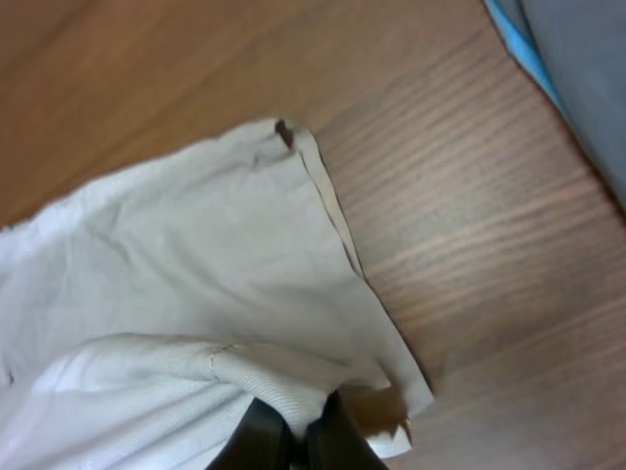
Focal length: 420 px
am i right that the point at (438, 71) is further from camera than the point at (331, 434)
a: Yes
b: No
a: Yes
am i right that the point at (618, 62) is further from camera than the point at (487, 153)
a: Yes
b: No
b: No
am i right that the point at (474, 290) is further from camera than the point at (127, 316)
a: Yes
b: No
b: No
